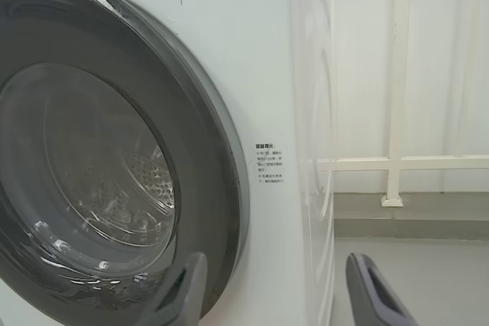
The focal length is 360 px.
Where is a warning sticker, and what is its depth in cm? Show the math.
Location: (269, 165)
Endpoints: (268, 143), (270, 183)
Apparent span = √((270 - 268)² + (183 - 143)²) = 40 px
Physical span ≈ 4.7 cm
Depth = focal length × physical span / apparent span = 360 × 4.7 / 40 = 42.3 cm
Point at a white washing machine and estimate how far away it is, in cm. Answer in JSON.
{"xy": [109, 71], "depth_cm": 39.3}
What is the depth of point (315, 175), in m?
0.527
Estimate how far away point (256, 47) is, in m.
0.368
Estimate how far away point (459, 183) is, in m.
1.362
